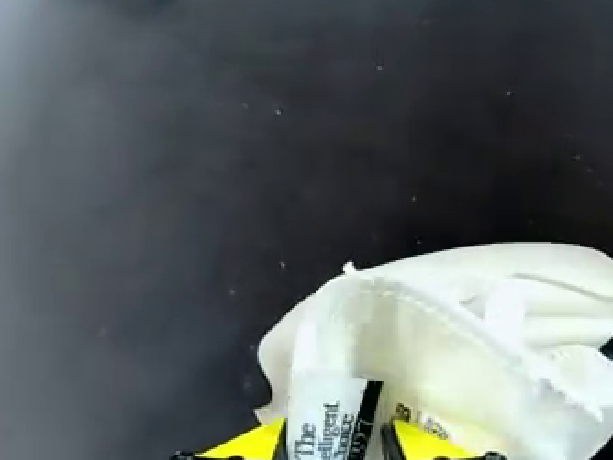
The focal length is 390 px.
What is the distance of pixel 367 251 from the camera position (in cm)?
16.6

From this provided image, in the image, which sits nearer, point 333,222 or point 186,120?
point 333,222

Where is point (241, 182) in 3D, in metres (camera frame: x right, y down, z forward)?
(-0.032, -0.024, 0.189)

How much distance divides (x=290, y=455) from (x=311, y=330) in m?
0.039

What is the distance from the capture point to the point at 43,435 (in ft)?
0.855

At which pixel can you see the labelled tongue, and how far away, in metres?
(334, 442), 0.104 metres

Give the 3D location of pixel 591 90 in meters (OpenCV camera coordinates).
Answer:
(0.126, -0.068, 0.133)

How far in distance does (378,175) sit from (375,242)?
0.097 ft

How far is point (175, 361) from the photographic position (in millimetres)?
200

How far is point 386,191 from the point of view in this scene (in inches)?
6.46

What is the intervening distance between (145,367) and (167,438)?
0.047 metres

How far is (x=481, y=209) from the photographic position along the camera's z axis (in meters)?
0.150

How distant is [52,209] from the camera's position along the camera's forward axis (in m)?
0.246

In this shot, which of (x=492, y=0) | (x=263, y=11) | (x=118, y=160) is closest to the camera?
(x=492, y=0)

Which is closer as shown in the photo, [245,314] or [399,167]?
[399,167]

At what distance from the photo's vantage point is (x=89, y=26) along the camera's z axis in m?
0.247

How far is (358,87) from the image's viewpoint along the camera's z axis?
0.170m

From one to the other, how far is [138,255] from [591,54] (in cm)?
26.1
